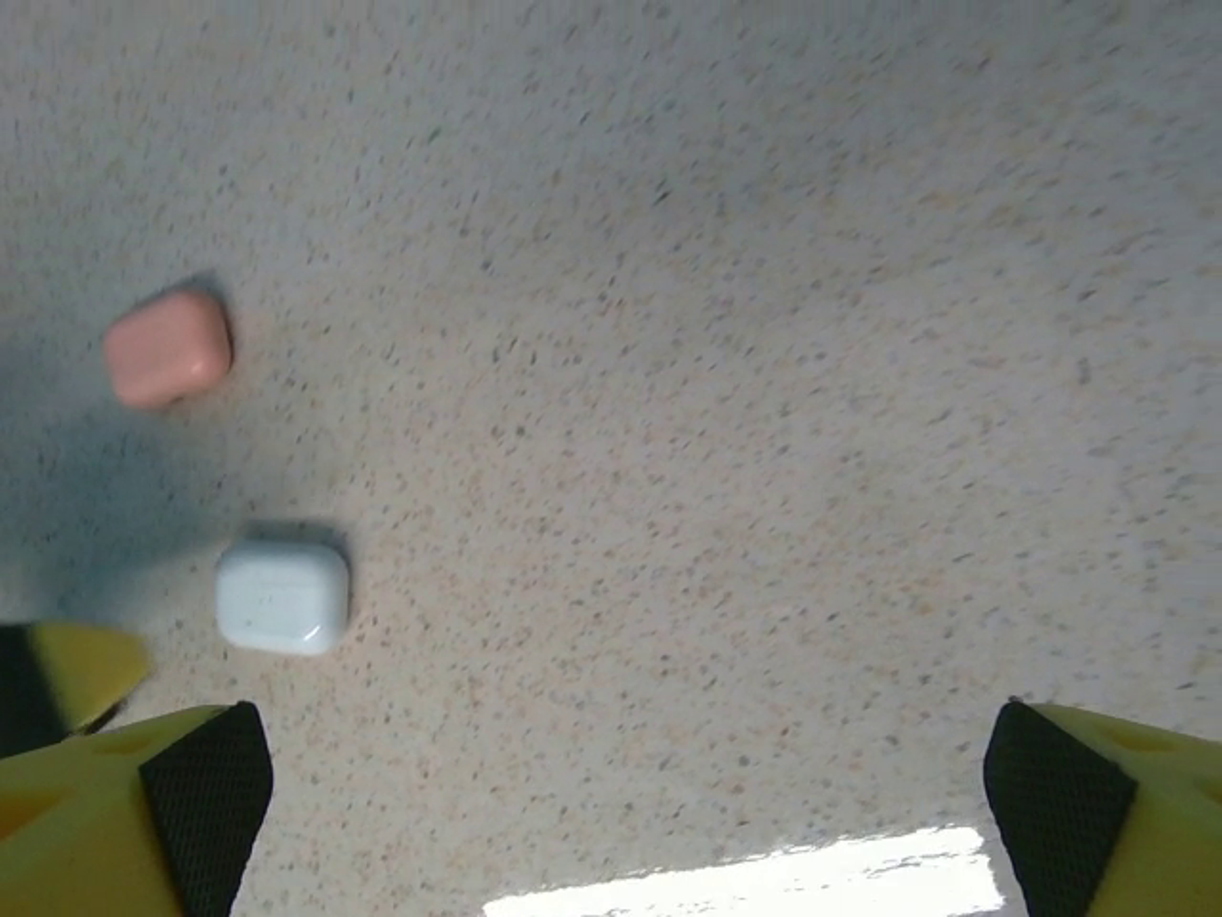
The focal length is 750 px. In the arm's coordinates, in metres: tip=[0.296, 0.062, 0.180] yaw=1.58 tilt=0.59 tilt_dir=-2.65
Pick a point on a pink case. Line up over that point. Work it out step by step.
Pink case: pixel (168, 348)
Spot straight below the gripper: (771, 591)
Offset right in the image: about -0.249 m
Offset up in the image: about 0.098 m
Image right, in the arm's axes = (cos(yaw), sin(yaw)) = (cos(1.58), sin(1.58)) = (-0.009, 1.000)
Image up, in the arm's axes = (-sin(yaw), cos(yaw)) = (-1.000, -0.009)
Move = offset right * image right + offset up * image up = -0.249 * (-0.009, 1.000) + 0.098 * (-1.000, -0.009) = (-0.096, -0.250) m
New position = tip + move = (0.296, 0.062) + (-0.096, -0.250) = (0.200, -0.188) m
Length of the move = sqrt((-0.096)^2 + (-0.250)^2) = 0.268 m
Lined up to begin with (within 0.02 m)? 0.268 >= 0.02, so no
